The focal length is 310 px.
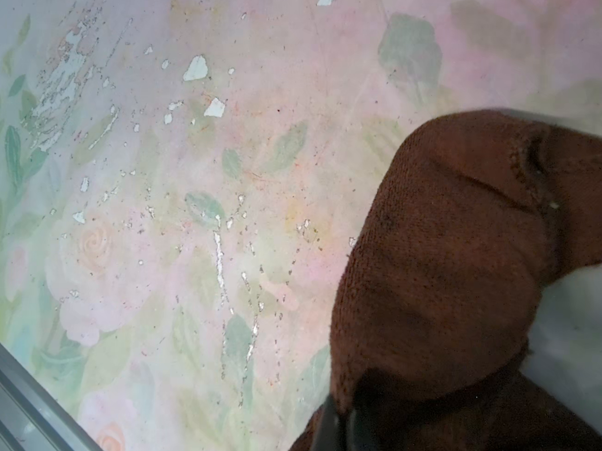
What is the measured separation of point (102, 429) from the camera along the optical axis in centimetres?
22.9

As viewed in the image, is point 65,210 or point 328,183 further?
point 65,210

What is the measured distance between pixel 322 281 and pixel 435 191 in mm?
73

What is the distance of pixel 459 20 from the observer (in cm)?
15.0

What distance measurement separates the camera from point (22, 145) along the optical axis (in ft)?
1.052

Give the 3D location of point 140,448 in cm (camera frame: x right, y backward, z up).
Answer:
(-10.1, -21.2, -13.3)

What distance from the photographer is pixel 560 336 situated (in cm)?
11.7

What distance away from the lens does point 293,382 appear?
0.553 feet

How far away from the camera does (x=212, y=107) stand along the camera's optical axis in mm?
219

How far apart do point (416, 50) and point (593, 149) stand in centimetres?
9.2

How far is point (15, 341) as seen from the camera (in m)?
0.288

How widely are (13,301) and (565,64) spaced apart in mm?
419

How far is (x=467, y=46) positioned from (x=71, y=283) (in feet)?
1.019

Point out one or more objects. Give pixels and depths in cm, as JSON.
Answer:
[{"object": "brown cloth", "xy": [465, 253], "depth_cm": 12.1}]

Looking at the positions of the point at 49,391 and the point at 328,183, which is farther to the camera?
the point at 49,391

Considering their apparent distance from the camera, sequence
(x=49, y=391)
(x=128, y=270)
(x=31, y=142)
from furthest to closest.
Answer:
(x=31, y=142), (x=49, y=391), (x=128, y=270)

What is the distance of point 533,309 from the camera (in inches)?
4.56

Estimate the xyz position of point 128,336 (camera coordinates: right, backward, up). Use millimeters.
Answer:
(-116, -228, -71)
